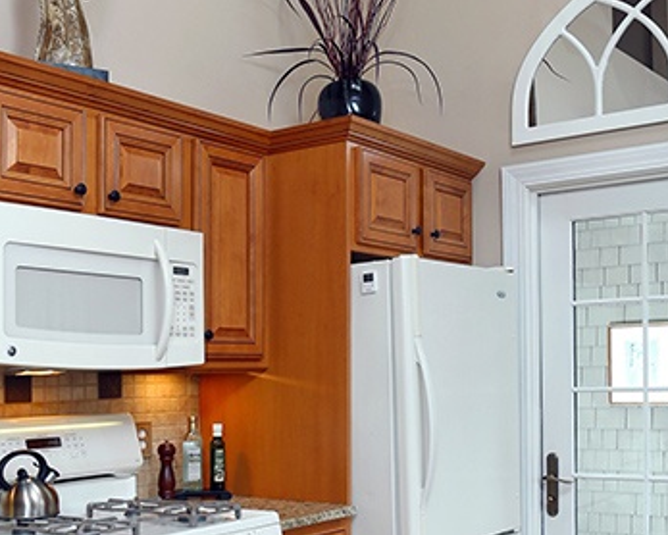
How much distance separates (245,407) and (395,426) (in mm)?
563

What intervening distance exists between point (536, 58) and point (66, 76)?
1.94m

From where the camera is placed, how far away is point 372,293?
3.38 m

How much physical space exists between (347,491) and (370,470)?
0.36 ft

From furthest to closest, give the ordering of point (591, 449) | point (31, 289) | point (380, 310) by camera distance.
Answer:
point (591, 449) → point (380, 310) → point (31, 289)

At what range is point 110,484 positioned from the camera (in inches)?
129

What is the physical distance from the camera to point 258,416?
3580mm

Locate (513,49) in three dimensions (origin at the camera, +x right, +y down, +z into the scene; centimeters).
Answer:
(68, -82, 417)

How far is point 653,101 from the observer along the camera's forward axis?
3.88m

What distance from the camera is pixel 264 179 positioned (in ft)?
11.8

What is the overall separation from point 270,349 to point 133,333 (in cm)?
66

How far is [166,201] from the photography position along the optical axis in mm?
3190

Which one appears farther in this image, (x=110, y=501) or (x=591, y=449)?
(x=591, y=449)

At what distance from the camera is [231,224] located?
11.3 feet

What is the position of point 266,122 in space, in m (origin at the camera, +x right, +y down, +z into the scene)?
(-0.26, -0.56, 4.20)

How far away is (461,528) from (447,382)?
490 mm

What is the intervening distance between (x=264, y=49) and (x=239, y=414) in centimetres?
148

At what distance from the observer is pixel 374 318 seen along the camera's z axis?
3.38 m

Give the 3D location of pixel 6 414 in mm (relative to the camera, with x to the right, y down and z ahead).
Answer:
(-943, 424, 3063)

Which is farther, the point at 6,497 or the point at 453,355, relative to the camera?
the point at 453,355

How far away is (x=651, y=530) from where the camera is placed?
3835mm

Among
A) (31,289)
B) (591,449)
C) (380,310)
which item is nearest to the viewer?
(31,289)
